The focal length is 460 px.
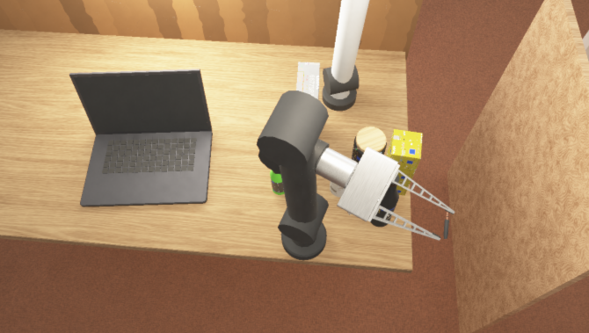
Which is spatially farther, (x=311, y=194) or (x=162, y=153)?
(x=162, y=153)

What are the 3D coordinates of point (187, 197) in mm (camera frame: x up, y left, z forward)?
(-85, 297, 1283)

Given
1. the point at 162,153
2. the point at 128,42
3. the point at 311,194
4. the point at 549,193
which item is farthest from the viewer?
the point at 128,42

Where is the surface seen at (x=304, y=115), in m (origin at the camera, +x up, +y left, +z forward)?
(0.082, -0.016, 0.740)

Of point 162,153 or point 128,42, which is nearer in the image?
point 162,153

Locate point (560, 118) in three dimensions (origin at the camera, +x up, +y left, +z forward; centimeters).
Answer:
(12.6, -69.4, 119.1)

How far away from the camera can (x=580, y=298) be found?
6.451ft

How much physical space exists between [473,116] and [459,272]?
2.918 ft

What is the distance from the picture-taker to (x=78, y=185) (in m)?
1.322

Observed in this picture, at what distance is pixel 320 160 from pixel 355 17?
40.0cm

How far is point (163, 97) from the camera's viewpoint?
129.6 centimetres

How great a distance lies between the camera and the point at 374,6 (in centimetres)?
138.0

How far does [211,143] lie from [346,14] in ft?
1.839

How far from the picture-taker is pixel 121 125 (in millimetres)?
1365

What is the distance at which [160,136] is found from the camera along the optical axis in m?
1.382

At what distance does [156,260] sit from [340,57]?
1.359 meters

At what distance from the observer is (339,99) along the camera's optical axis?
1.402 metres

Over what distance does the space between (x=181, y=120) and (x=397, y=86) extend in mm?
685

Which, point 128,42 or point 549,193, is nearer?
point 549,193

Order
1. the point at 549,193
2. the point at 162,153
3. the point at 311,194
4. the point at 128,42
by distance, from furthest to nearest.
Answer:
the point at 128,42 > the point at 162,153 > the point at 549,193 > the point at 311,194

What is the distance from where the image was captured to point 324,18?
1439 mm

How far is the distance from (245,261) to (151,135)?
896 mm

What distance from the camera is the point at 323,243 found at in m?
1.186
